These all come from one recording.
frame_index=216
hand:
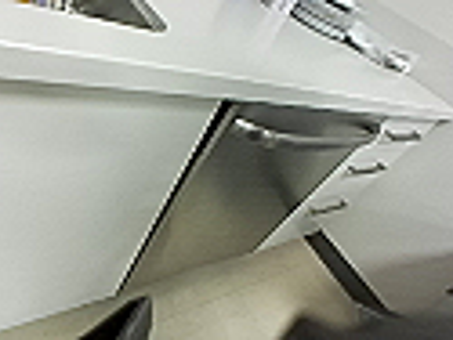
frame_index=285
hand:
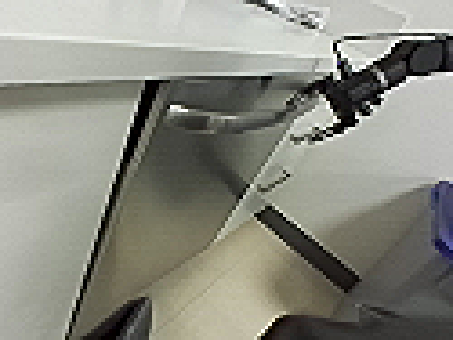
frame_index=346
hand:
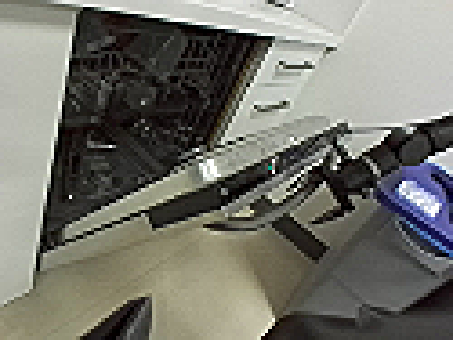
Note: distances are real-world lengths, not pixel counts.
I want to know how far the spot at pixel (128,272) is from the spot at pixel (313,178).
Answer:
75.1 cm
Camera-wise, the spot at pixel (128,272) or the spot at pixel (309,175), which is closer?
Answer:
the spot at pixel (309,175)
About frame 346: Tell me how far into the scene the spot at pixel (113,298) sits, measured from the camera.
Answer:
102.7 cm
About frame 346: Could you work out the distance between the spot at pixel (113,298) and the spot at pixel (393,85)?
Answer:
123.6 cm
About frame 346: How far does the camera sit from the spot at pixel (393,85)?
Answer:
127.0 cm
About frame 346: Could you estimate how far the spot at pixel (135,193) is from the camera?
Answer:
56.5 cm
